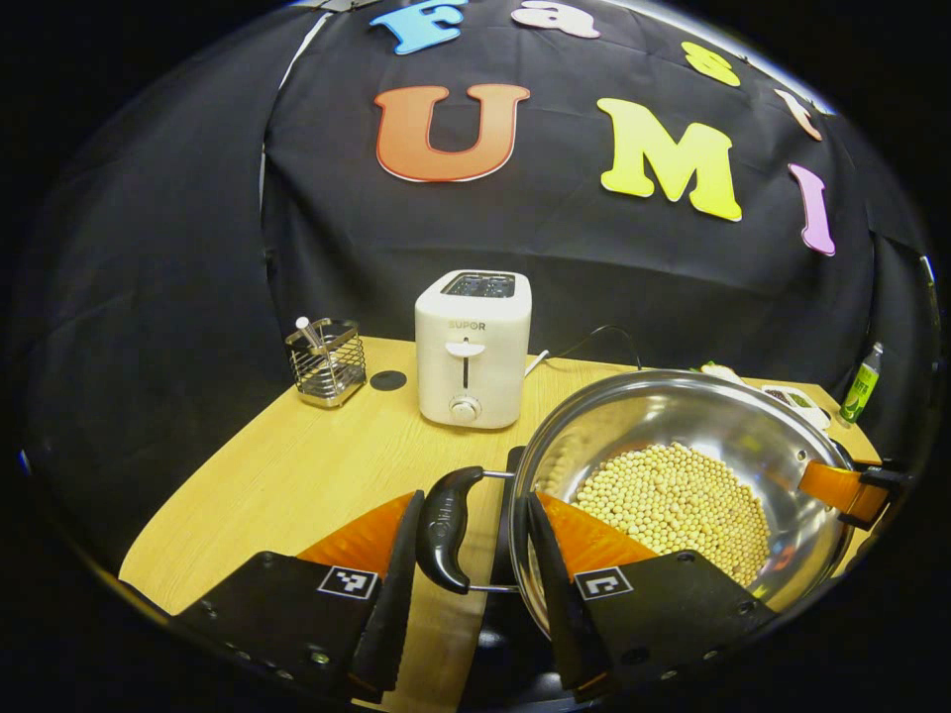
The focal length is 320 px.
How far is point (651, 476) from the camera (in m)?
0.187
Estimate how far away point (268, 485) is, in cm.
22.4
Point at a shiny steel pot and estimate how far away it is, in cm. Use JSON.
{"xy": [639, 409], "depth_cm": 21.5}
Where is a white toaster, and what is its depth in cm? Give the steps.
Location: (475, 303)
Opposite edges: (416, 344), (526, 352)
Apparent span = sqrt((526 - 416)^2 + (352 - 344)^2) = 110 px
Real span ≈ 10.7 cm
Depth = focal length * real span / apparent span = 320 * 10.7 / 110 = 31.1 cm
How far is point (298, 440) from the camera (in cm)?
28.9
